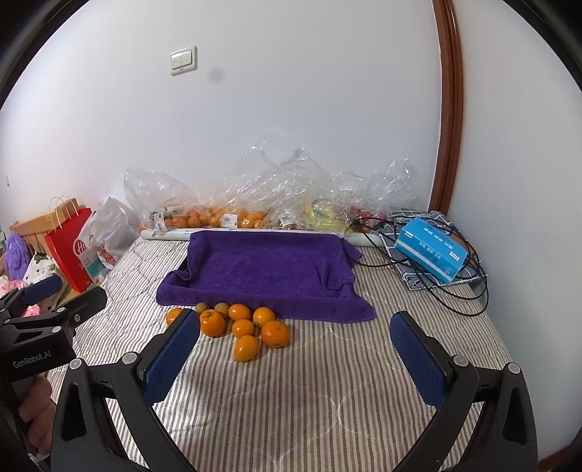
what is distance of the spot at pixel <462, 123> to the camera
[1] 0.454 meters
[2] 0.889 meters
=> [1]
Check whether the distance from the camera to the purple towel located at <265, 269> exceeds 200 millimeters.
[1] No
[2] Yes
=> [2]
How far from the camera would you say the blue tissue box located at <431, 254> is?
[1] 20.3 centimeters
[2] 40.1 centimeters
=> [2]
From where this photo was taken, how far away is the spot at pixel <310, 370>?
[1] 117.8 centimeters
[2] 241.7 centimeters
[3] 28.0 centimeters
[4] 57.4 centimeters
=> [3]
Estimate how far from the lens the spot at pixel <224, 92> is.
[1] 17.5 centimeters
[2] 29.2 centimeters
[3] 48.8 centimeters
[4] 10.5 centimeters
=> [3]
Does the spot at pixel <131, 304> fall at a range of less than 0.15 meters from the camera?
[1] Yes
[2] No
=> [2]
